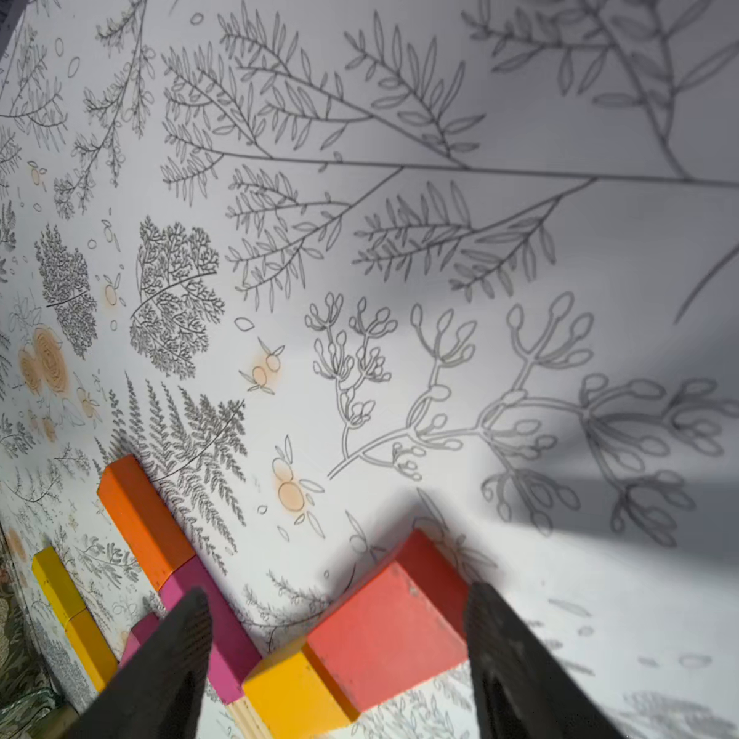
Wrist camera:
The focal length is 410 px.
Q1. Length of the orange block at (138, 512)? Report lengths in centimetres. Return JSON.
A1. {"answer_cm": 5.9}

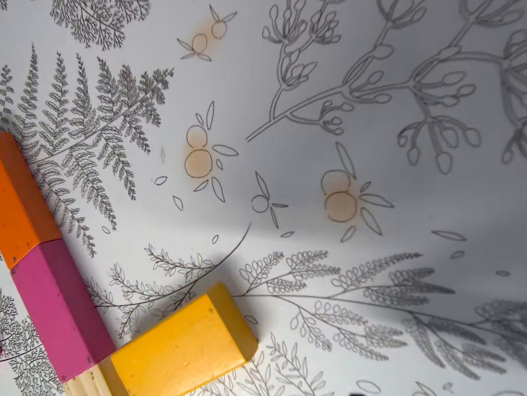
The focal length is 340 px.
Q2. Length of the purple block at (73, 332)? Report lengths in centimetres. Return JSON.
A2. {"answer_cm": 6.0}

